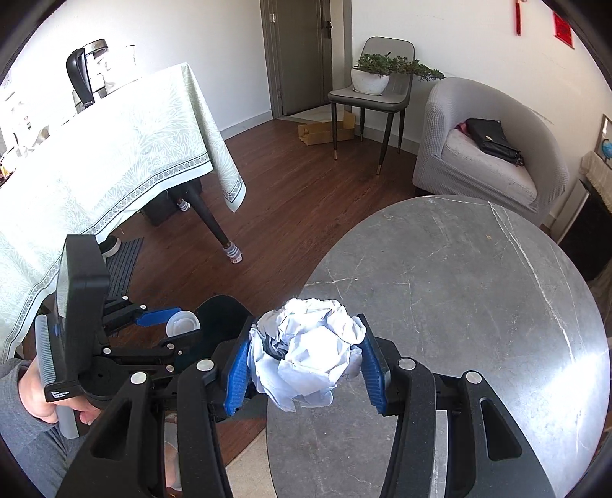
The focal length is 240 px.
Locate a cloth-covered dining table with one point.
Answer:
(95, 153)

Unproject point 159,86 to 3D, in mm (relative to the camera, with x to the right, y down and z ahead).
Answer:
(-306, -360, 318)

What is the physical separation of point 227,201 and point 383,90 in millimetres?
1150

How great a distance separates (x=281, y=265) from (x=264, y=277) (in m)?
0.080

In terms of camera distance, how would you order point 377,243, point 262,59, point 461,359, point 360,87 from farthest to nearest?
1. point 262,59
2. point 360,87
3. point 377,243
4. point 461,359

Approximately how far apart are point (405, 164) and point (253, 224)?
1.031 meters

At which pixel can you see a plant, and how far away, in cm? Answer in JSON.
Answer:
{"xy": [371, 91], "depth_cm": 103.9}

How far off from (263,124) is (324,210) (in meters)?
1.486

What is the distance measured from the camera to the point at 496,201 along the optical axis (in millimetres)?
733

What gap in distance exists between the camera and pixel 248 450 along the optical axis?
18.60 inches

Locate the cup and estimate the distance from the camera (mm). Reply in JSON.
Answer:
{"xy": [182, 323], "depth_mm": 238}

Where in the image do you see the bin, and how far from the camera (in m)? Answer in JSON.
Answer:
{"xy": [224, 310], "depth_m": 0.505}

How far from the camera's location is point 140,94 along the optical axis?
0.981 feet

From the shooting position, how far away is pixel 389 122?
3.359 ft

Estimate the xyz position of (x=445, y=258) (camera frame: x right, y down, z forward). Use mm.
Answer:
(145, 0, 213)

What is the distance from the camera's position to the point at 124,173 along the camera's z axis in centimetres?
37.3

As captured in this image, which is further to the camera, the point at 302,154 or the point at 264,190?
the point at 302,154

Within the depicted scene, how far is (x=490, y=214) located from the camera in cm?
25.4

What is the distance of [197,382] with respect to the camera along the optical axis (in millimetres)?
64

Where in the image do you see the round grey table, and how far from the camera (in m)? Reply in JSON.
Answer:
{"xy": [459, 299], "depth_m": 0.182}

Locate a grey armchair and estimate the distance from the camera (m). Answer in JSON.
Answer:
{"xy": [475, 158], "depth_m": 0.710}

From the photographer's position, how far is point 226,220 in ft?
3.500

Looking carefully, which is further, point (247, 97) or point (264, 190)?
point (247, 97)
